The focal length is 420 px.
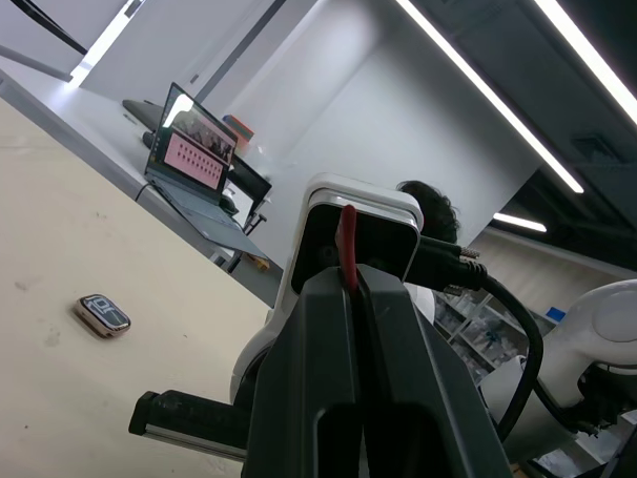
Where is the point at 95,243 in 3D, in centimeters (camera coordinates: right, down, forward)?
(-23.6, 0.4, 43.1)

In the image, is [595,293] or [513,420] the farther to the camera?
[595,293]

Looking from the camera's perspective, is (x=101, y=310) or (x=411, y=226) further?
(x=101, y=310)

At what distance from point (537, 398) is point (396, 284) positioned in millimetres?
238

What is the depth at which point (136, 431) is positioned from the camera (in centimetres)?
13.7

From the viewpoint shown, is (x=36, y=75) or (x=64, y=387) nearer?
(x=64, y=387)

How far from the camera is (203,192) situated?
1.209m

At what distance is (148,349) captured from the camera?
1.122 feet

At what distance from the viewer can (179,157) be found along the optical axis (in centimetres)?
108.2

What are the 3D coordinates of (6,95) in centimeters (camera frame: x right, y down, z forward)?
(-68.5, -31.7, 88.8)

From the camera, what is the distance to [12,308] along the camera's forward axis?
0.875ft

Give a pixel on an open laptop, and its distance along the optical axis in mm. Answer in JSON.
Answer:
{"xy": [191, 157], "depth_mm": 1138}

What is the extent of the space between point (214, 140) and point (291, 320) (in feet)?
4.107

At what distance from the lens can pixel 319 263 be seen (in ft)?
0.537

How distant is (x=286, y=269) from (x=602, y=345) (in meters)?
0.207

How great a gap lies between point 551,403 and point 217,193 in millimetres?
1158

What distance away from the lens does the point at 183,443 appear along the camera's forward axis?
5.62 inches

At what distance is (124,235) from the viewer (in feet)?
1.663
